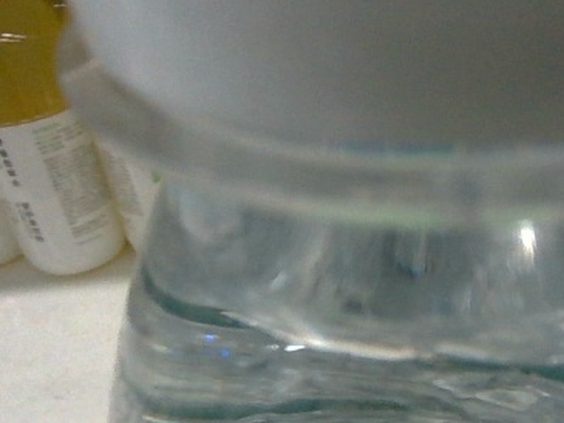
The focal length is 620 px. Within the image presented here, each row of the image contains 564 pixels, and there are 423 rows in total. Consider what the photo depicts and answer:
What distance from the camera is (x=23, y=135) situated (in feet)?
1.064

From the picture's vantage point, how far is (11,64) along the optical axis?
31.5 cm

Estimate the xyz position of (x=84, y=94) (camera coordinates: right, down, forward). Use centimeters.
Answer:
(-9.2, -5.4, 30.0)

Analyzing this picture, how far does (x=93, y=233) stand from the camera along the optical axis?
361 mm

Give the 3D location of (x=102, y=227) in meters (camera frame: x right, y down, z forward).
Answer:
(-0.104, 0.010, 0.363)

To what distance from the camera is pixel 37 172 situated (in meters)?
0.334

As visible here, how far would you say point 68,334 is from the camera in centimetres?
33.2

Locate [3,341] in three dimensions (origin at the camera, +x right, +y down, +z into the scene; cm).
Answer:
(-15.0, 7.1, 33.3)

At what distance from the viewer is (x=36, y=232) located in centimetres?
35.3

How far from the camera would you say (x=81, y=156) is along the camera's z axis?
34.2 centimetres

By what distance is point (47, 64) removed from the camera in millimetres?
319

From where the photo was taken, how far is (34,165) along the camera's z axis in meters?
0.332
